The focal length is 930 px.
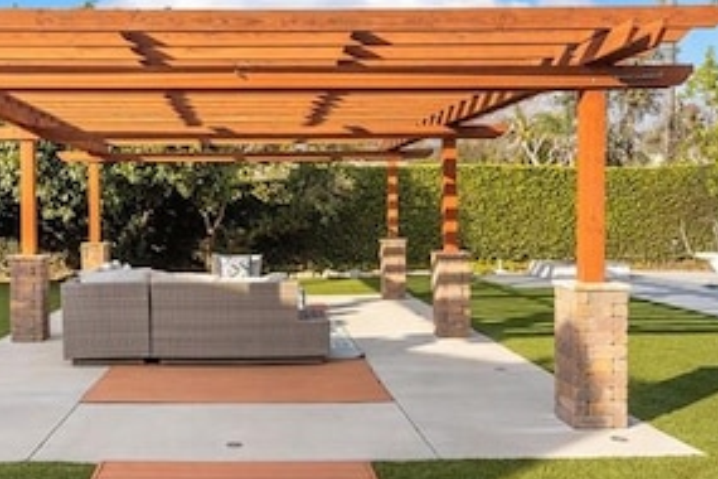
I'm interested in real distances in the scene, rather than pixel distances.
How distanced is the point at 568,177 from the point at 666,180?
3.03m

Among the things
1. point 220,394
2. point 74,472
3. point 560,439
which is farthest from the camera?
point 220,394

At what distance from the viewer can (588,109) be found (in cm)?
738

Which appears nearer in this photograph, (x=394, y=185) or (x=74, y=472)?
(x=74, y=472)

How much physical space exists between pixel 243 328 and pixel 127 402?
6.54ft

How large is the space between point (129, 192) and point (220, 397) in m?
12.5

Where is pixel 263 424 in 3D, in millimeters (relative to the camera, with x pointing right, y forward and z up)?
(-734, 6958, -1393)

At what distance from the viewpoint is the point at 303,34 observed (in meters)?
6.18

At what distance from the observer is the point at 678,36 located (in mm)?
6535

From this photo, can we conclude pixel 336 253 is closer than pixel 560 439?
No

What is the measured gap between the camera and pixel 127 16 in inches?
226

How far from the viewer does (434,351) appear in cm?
1064

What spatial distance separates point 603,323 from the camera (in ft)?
23.6

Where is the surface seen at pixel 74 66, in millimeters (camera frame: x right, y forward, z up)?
(-2197, 6911, 1333)

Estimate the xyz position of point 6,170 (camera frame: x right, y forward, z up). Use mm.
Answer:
(-7406, 18657, 1458)

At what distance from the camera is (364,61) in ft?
24.1

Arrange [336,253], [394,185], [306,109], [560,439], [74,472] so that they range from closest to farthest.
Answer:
[74,472]
[560,439]
[306,109]
[394,185]
[336,253]

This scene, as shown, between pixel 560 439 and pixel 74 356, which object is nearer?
pixel 560 439

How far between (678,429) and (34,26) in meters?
5.41

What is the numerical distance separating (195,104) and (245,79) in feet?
10.8

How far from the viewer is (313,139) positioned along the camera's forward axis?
14032 millimetres

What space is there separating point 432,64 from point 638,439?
3.18 metres

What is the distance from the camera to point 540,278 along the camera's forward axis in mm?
20997
